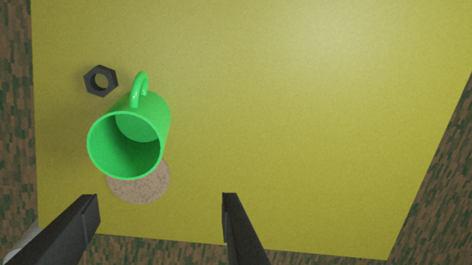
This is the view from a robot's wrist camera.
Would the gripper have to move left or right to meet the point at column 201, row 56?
right
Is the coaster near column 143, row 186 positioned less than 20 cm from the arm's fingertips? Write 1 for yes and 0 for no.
0
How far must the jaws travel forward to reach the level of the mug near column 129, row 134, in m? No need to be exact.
0.28
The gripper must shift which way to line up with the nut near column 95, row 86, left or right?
left
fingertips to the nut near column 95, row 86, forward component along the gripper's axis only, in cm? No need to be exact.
27
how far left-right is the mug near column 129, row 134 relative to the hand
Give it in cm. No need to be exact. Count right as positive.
-9
